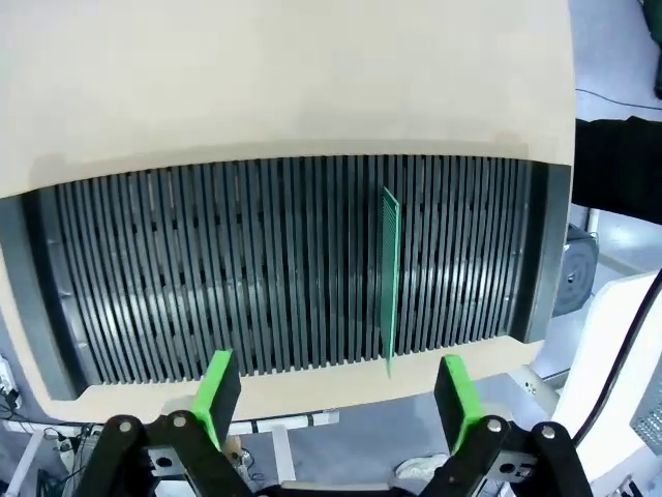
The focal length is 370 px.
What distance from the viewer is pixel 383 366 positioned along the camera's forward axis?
352 millimetres

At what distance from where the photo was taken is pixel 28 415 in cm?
121.1

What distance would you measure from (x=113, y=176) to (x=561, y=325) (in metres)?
1.928

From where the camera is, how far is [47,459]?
128.1 cm

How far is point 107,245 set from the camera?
242 mm

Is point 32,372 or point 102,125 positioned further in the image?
point 32,372

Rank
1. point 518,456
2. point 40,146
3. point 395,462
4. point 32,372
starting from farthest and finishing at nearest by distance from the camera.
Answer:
point 395,462
point 32,372
point 40,146
point 518,456

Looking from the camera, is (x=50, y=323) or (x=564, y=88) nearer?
(x=50, y=323)

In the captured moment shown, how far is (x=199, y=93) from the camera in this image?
0.246m

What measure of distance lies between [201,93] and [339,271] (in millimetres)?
174

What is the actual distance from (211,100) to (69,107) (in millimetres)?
120

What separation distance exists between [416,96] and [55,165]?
0.303 meters

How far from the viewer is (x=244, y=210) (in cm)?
25.8

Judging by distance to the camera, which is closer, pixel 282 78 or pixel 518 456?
pixel 518 456

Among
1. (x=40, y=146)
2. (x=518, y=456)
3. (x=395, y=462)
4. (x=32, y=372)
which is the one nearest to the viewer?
(x=518, y=456)

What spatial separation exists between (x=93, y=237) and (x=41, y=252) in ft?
0.154

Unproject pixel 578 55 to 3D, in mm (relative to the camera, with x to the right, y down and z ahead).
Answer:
(1096, -899, 1192)

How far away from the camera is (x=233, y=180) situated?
25.0cm

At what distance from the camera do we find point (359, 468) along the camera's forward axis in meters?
1.690

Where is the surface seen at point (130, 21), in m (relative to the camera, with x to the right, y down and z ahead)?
(-0.154, -0.183, 0.213)

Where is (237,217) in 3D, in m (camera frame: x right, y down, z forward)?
(-0.068, -0.030, 0.262)

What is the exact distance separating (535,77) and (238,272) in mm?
331

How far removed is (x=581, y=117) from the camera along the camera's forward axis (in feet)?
4.246
